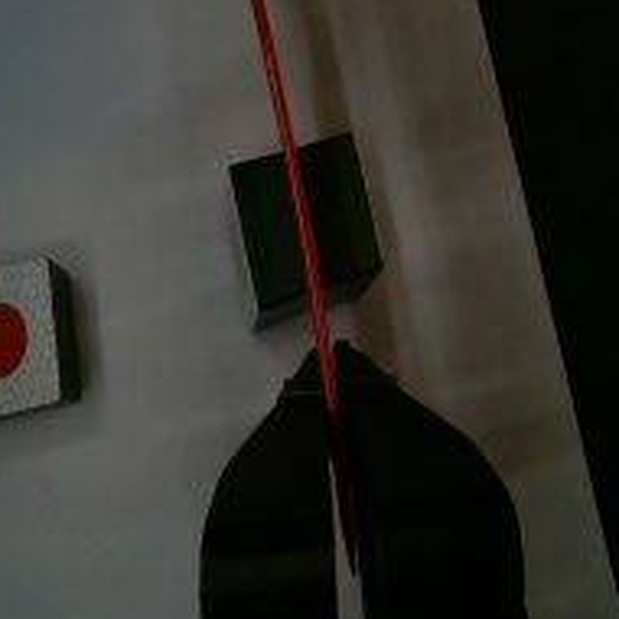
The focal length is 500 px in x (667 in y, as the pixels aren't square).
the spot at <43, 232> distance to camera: 18 centimetres
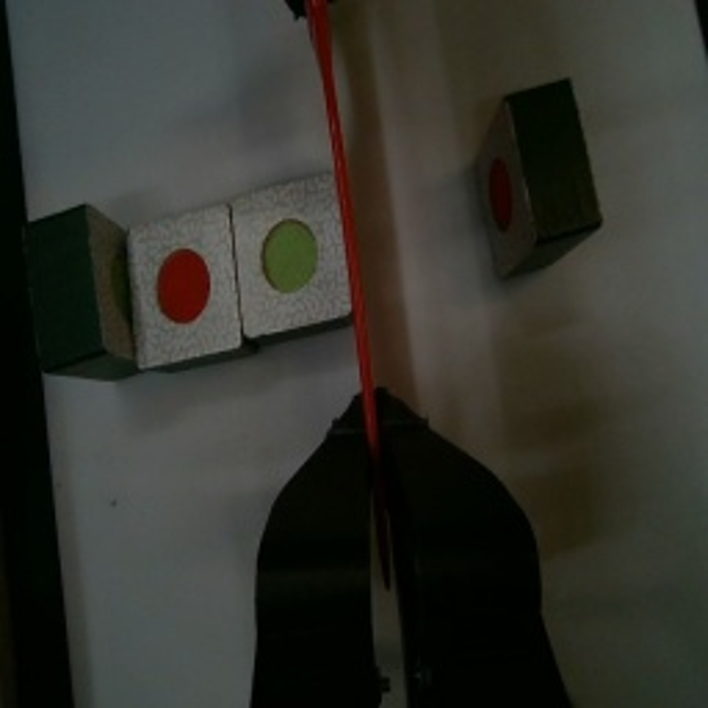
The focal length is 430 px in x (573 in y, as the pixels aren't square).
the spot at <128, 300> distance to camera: 14 centimetres
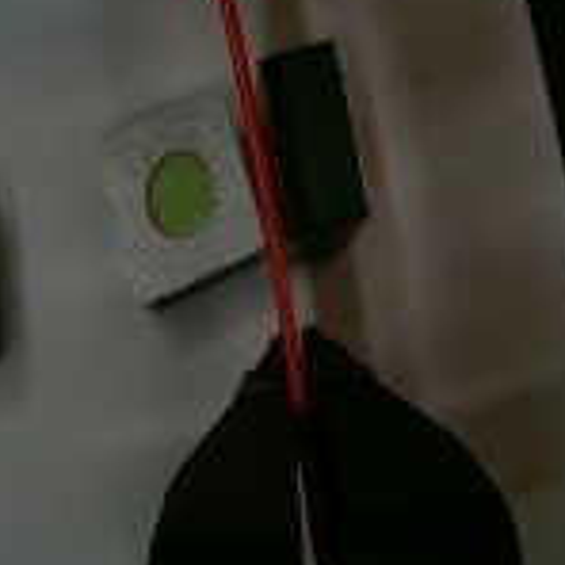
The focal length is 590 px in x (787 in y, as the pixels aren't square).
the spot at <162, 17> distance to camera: 17 centimetres
